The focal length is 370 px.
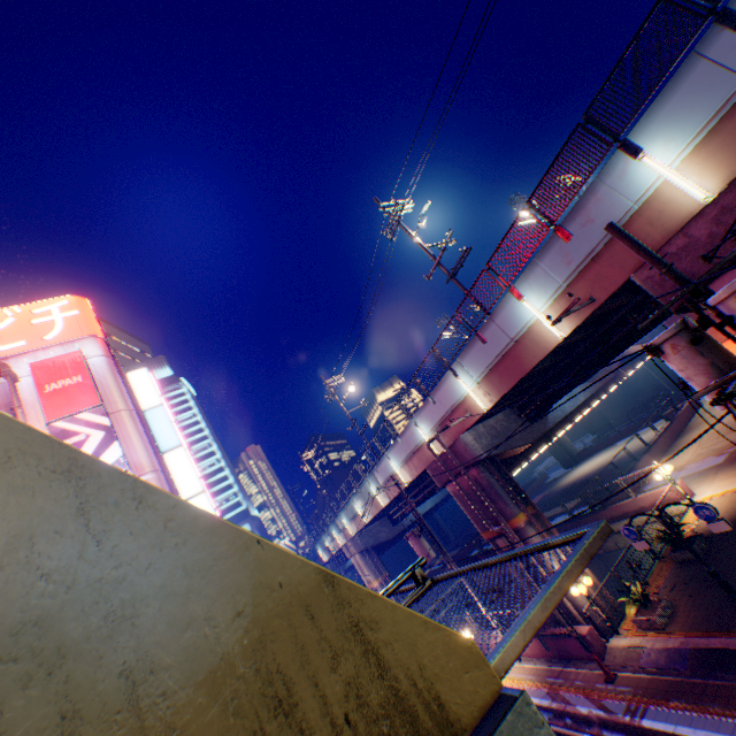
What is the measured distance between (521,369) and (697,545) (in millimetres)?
9953

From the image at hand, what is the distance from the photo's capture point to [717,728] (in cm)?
869

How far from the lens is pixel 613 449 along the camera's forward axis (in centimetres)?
4106

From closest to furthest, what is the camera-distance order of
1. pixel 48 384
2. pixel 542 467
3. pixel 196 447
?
pixel 48 384 < pixel 542 467 < pixel 196 447

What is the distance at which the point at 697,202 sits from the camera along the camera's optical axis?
8719 millimetres

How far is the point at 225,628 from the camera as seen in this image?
3.87ft

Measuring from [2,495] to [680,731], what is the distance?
14.8 m

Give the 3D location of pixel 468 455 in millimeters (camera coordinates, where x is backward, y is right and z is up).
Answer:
(-17188, 4700, -4109)

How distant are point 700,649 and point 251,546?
15.6 meters

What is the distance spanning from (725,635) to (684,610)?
206cm

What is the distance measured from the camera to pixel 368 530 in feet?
115

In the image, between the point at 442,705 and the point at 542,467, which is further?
the point at 542,467

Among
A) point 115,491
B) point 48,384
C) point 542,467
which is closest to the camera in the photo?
point 115,491

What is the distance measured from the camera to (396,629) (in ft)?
4.27

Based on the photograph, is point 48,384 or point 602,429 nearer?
point 48,384

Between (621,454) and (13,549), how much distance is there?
4465cm

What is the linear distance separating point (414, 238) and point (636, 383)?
4760 cm

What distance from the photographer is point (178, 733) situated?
1021mm

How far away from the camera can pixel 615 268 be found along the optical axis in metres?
10.5

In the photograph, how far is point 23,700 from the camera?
0.98 m

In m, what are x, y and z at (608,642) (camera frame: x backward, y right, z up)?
(-13.45, 8.80, -10.02)

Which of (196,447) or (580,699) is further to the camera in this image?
(196,447)

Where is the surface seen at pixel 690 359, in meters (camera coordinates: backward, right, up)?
(-6.51, 5.71, 0.15)
